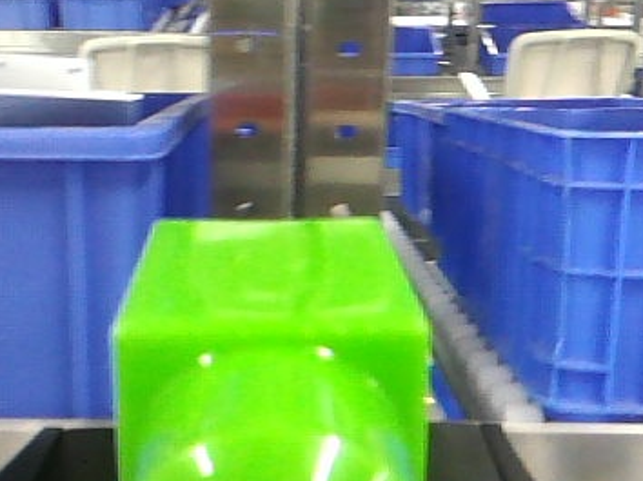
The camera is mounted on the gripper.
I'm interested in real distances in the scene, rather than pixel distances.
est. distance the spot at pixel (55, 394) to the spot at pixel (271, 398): 0.41 m
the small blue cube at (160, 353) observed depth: no small blue cube visible
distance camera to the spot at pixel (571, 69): 2.79 m
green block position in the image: (273, 380)
